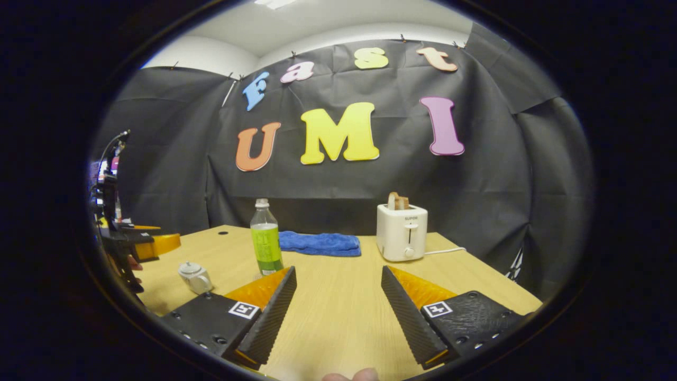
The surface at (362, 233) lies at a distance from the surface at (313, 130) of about 21.4 inches.
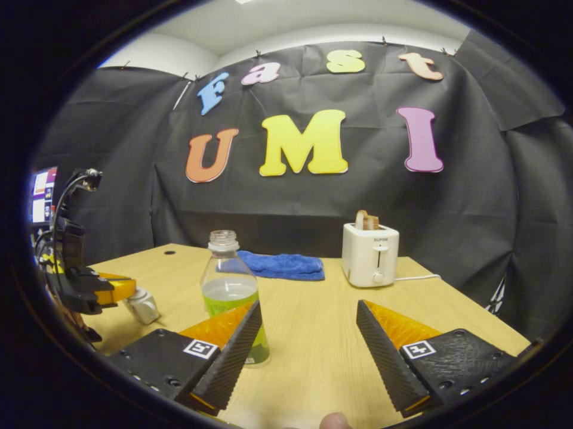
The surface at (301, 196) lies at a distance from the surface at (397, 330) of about 24.6 inches.
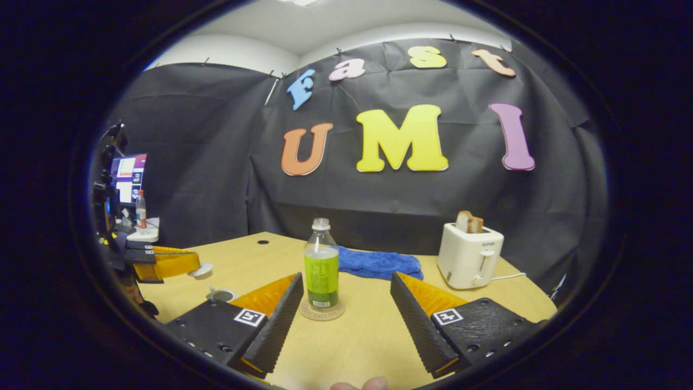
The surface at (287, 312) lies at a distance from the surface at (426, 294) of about 3.6 inches.
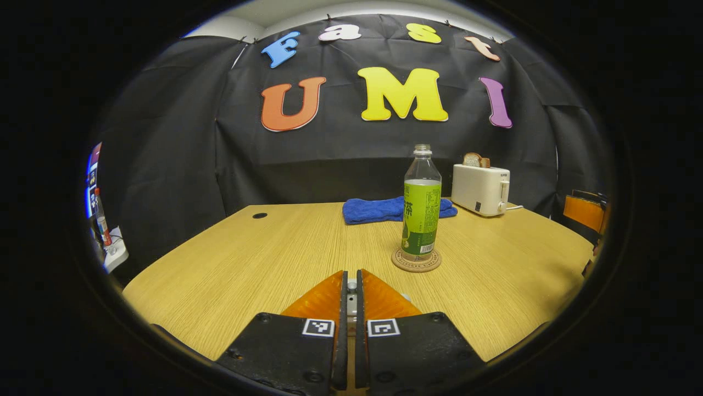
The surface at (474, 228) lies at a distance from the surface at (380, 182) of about 15.3 inches.
